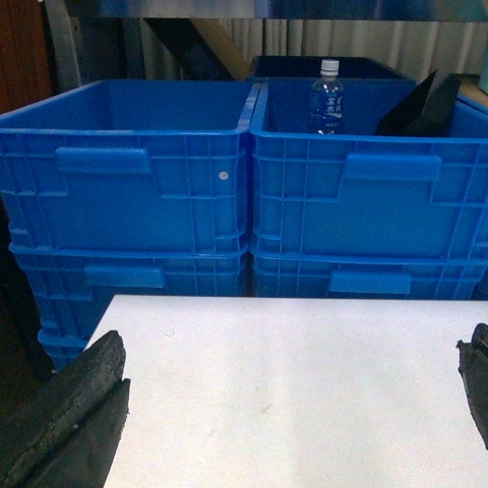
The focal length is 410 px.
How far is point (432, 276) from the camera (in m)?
0.533
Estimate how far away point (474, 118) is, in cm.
56.3
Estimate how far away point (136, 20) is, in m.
1.031
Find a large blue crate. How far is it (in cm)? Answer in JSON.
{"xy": [355, 192], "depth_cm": 47.6}
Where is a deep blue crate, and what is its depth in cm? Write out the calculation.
Location: (283, 275)
Edge pixels: (254, 273), (477, 283)
Apparent span = sqrt((477 - 254)**2 + (283 - 273)**2) = 223 px
True span ~ 29.4 cm
Distance from the camera = focal length * true span / apparent span = 410 * 29.4 / 223 = 54.1 cm
